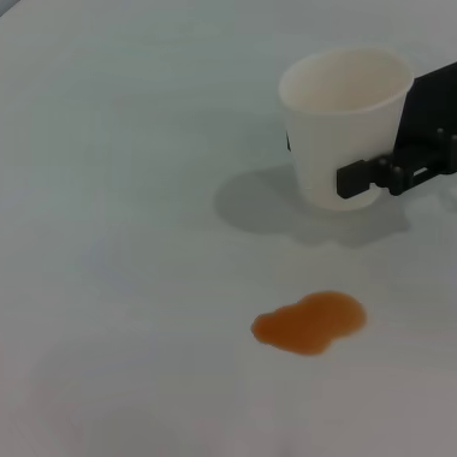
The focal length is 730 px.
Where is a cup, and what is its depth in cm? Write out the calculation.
Pixel: (343, 96)
Edges: (311, 202), (356, 48)
Apparent size = √((356 - 311)² + (202 - 48)²) = 160 px
Physical size ≈ 10.1 cm
Depth = focal length · physical size / apparent size = 730 · 10.1 / 160 = 46.1 cm
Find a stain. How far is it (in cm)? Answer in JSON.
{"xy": [303, 327], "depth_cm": 41.8}
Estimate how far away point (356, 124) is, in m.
0.42
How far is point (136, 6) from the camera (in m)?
0.76
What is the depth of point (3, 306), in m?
0.42
